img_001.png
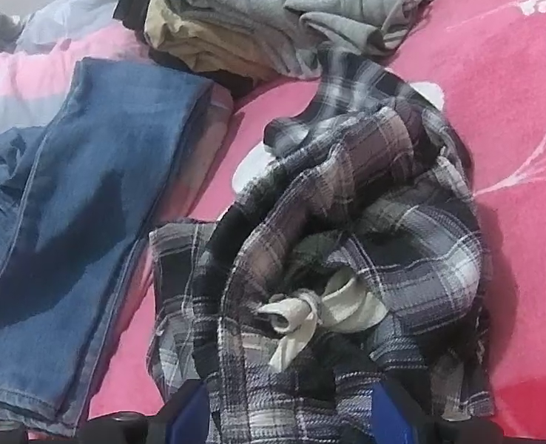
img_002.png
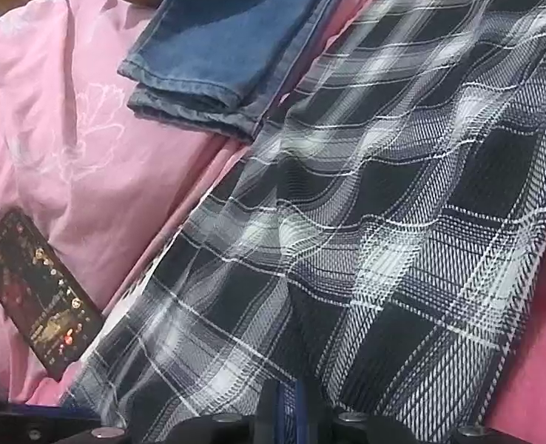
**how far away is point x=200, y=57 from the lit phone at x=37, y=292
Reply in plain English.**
Measured point to point, the lit phone at x=37, y=292 and point x=200, y=57 are 24.8 cm apart.

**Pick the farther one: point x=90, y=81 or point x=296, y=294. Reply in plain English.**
Of point x=90, y=81 and point x=296, y=294, the one sitting further away is point x=90, y=81.

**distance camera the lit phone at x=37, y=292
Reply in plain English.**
The estimated depth of the lit phone at x=37, y=292 from the camera is 45.6 cm.

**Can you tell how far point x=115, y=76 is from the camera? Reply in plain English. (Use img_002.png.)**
The z-distance from the camera to point x=115, y=76 is 49.4 cm.

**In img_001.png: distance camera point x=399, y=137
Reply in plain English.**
Point x=399, y=137 is at a depth of 26.1 cm.

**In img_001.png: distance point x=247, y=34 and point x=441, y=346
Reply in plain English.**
The real-world distance between point x=247, y=34 and point x=441, y=346 is approximately 51.6 cm.

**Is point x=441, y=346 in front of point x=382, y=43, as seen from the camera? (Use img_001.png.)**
Yes.

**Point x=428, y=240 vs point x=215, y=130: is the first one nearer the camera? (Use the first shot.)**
Yes.

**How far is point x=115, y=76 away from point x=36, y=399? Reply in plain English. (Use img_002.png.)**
The distance of point x=115, y=76 from point x=36, y=399 is about 30.3 cm.

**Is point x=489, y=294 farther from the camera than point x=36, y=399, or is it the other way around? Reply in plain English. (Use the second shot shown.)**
Comparing point x=489, y=294 with point x=36, y=399, the object at greater depth is point x=36, y=399.

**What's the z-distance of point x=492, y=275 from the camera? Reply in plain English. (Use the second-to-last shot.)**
Point x=492, y=275 sits 26.5 cm from the camera.

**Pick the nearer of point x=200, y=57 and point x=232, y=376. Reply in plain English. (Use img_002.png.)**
The nearer to the camera, of point x=200, y=57 and point x=232, y=376, is point x=232, y=376.

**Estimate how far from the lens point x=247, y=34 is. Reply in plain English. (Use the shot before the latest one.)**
Along the camera's viewing axis, point x=247, y=34 is 64.1 cm out.

